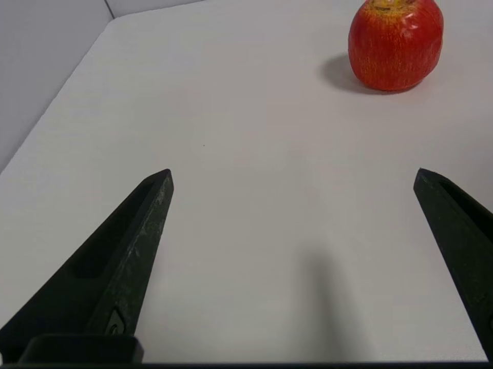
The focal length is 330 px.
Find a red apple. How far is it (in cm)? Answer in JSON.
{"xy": [395, 34], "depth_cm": 25.5}
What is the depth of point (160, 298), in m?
0.20
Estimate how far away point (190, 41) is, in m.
0.44
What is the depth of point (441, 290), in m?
0.18
